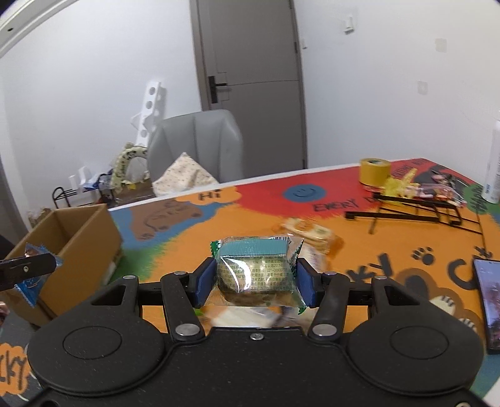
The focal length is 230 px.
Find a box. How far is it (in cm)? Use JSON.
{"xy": [82, 235], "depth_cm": 25.2}
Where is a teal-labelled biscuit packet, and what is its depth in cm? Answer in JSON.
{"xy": [256, 269], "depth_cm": 12.7}
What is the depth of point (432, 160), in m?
0.68
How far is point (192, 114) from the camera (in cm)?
107.3
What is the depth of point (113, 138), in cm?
169.3
